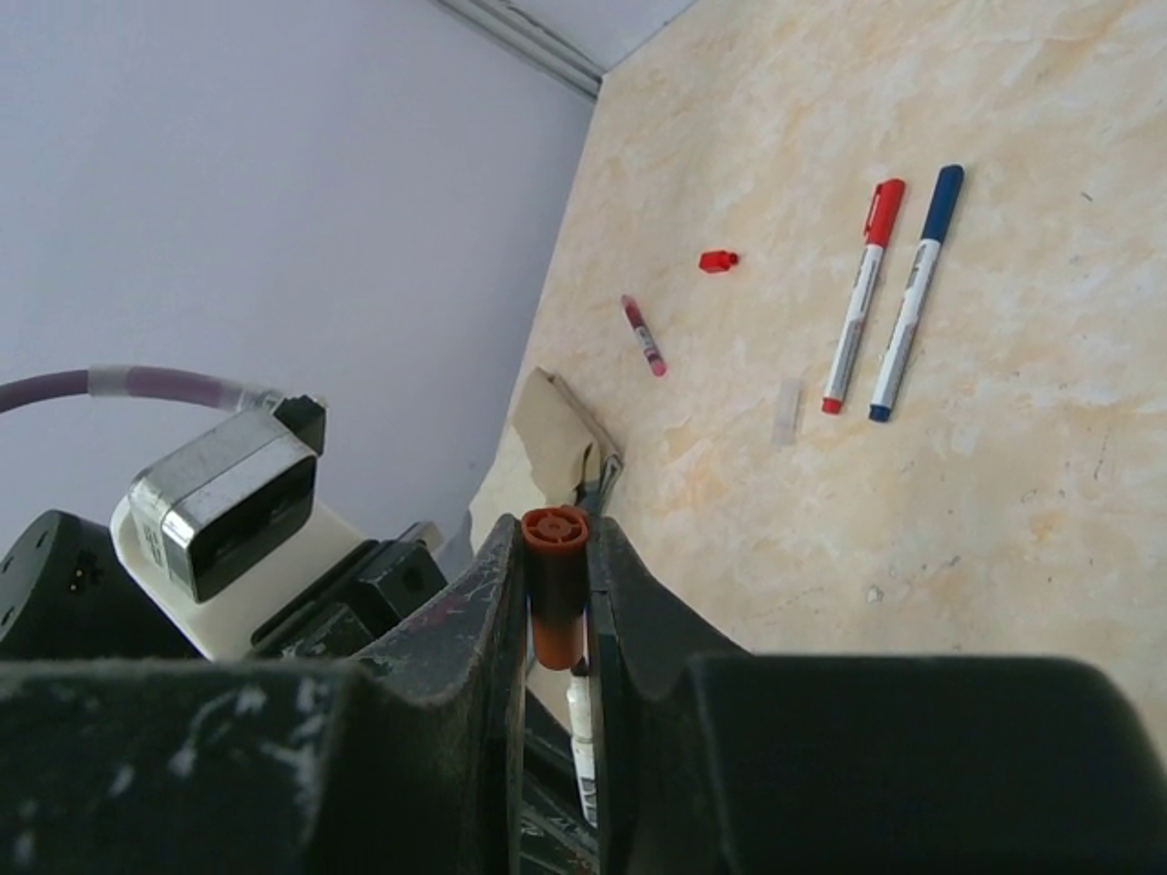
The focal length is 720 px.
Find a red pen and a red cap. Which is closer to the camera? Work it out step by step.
Red pen: pixel (650, 347), depth: about 58.2 cm
Red cap: pixel (888, 192), depth: about 40.5 cm
Comparison: 40.5 < 58.2
Closer: red cap
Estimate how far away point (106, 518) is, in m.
0.665
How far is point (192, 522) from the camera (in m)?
0.175
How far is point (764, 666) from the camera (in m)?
0.035
